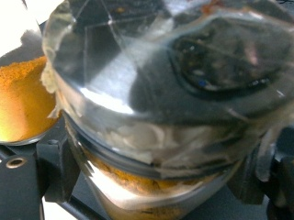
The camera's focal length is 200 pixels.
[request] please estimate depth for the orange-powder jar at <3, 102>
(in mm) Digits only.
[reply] 100
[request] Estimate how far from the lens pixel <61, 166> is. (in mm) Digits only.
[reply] 69
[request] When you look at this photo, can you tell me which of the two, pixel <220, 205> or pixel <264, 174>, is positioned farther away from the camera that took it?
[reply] pixel <220, 205>
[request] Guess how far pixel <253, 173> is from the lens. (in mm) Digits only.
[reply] 71
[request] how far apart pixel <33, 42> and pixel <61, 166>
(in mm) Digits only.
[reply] 72
